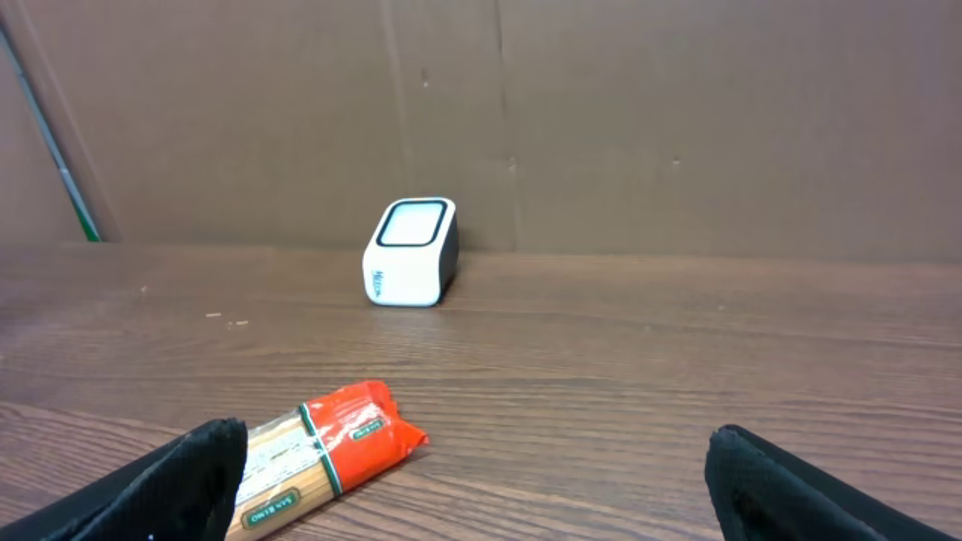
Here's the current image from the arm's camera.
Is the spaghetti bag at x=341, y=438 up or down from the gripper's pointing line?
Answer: down
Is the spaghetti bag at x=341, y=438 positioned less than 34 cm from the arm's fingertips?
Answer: yes
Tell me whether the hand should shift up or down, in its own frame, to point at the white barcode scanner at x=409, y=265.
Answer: down
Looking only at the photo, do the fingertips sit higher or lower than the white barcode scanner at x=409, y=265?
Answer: lower
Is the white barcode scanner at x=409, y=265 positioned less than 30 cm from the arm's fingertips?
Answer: no
